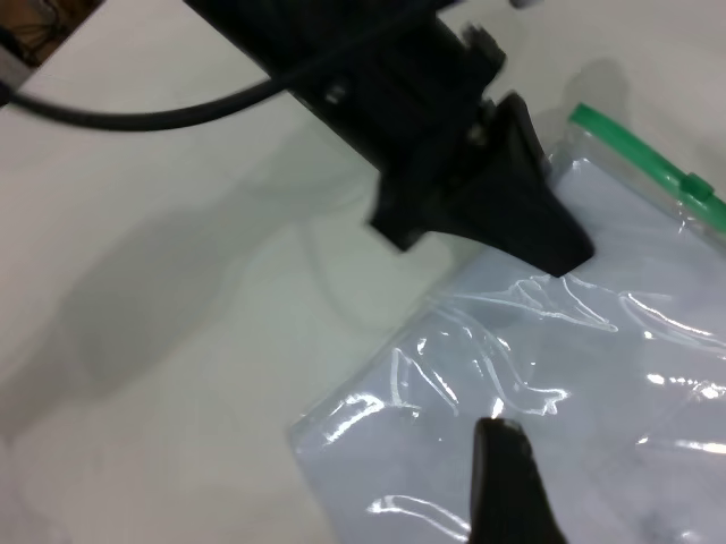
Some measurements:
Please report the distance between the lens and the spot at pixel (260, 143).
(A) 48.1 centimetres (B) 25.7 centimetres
A
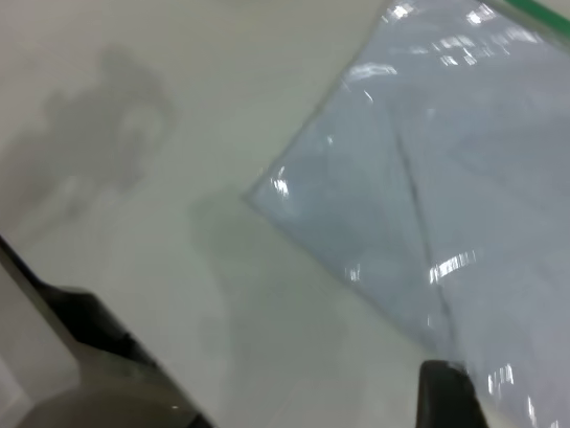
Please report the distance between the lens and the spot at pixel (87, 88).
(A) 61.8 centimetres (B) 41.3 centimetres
A
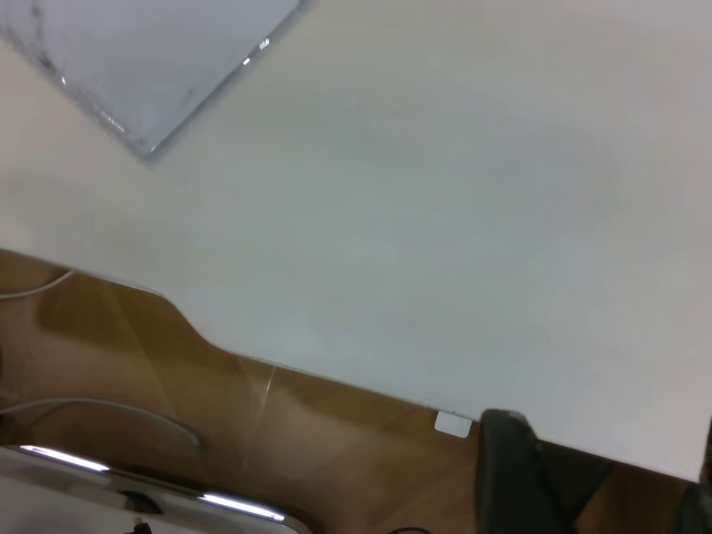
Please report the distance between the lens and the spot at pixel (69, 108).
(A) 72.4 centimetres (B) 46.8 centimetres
B
